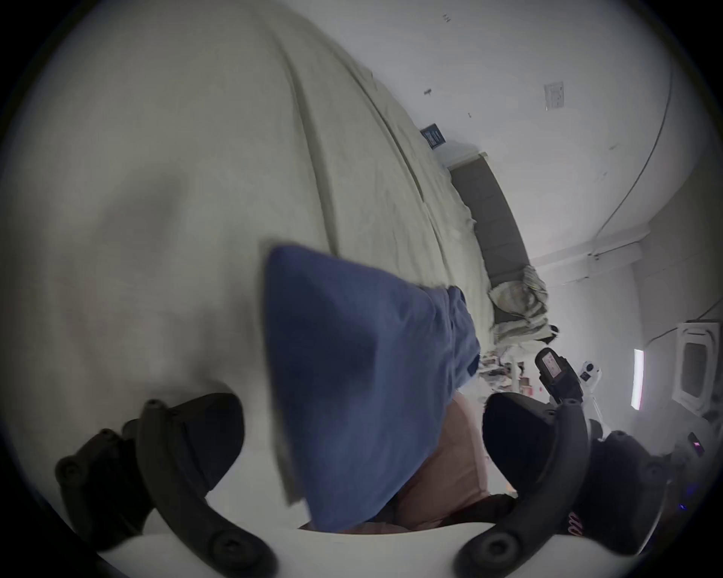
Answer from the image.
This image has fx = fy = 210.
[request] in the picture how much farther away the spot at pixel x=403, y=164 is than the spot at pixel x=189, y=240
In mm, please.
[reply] 289 mm
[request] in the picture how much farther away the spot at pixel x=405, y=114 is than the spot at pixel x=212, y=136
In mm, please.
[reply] 659 mm
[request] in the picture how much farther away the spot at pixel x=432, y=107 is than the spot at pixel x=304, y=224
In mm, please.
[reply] 687 mm
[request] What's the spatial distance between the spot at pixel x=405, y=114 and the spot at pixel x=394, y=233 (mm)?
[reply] 883 mm
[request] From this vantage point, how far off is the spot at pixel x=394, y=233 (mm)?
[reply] 263 mm
